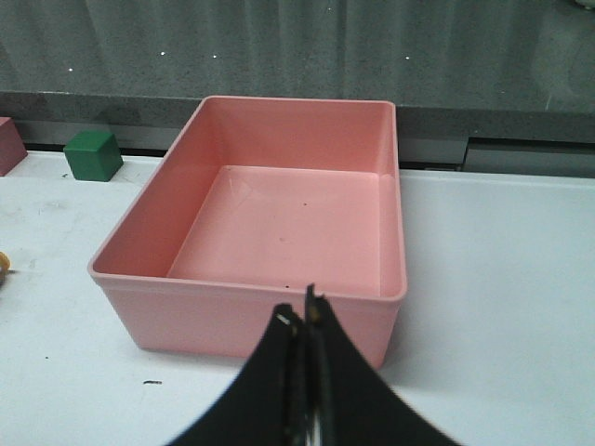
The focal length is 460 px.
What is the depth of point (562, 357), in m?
0.39
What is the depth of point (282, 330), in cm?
9.6
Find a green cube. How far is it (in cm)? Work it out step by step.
Position in the image: (91, 152)
Opposite edges: (93, 131), (93, 180)
Apparent span = 180 - 131 = 49 px
True span ≈ 6.7 cm
Depth = focal length · true span / apparent span = 460 · 6.7 / 49 = 62.9 cm
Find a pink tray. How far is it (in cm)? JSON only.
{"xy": [270, 200], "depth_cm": 57.2}
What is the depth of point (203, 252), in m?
0.50
